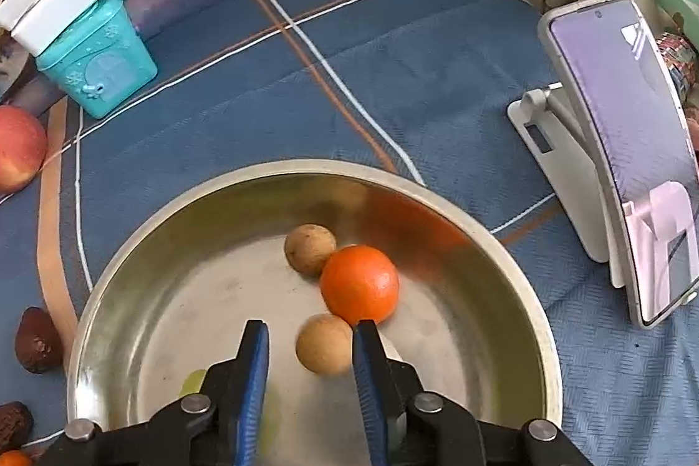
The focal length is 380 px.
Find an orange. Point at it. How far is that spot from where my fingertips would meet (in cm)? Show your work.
Where the fingertips would meet: pixel (310, 338), depth ≈ 12.9 cm
Orange: pixel (358, 282), depth ≈ 15.8 cm
Forward = object depth - fingertip depth = 15.8 - 12.9 = 2.9 cm
Right of the fingertips ≈ 2.0 cm
Down from the fingertips ≈ -1.6 cm
Straight-line distance = sqrt(forward^2 + right^2 + down^2) = sqrt(2.9^2 + 2.0^2 + (-1.6)^2) = 3.9 cm
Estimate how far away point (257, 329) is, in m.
0.106
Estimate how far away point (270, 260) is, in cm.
19.9
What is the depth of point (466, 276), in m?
0.159
